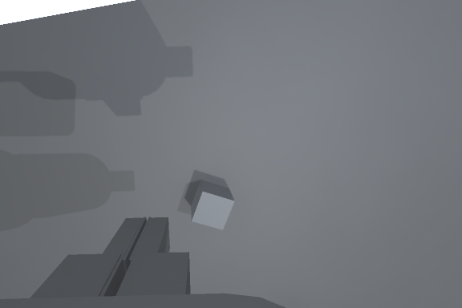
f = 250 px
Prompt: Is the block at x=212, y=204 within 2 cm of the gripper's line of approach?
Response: No.

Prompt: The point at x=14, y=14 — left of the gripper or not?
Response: Yes.

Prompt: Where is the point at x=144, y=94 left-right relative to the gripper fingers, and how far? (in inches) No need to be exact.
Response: I'd say 1 in left.

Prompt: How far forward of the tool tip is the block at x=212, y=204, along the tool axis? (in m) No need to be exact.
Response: It's 0.10 m.

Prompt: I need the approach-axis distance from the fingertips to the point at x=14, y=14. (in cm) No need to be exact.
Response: Something like 12 cm.

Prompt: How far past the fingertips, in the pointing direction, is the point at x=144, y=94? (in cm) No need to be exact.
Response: 12 cm in the pointing direction.

